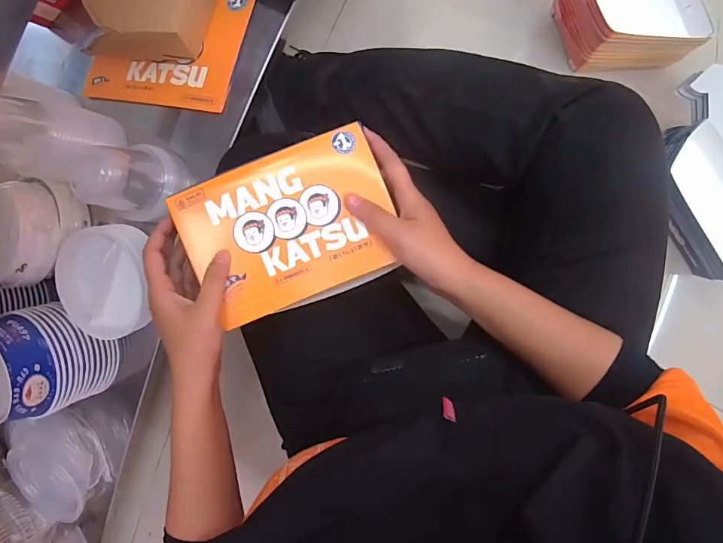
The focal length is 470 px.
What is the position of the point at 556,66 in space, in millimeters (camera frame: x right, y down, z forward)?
(303, -302, 610)

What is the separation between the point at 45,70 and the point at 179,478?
1.980 feet

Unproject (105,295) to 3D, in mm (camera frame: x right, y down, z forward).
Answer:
(-292, 28, 476)

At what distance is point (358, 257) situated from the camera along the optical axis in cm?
39.5

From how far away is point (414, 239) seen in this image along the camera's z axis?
37.0 cm

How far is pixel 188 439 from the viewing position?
0.352 m

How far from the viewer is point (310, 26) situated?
24.36 inches

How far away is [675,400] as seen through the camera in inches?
11.33

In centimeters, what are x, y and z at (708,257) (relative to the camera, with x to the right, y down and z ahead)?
(46.9, -1.9, 49.5)

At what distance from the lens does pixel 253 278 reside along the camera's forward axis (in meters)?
0.381

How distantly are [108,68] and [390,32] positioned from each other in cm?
40.0

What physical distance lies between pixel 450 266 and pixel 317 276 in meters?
0.110

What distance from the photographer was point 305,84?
0.541 meters

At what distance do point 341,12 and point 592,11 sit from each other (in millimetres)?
359

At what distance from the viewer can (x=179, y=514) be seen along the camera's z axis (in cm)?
35.4

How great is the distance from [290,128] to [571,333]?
1.303 feet

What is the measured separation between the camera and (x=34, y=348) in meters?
0.402

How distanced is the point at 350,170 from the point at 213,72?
0.252 m
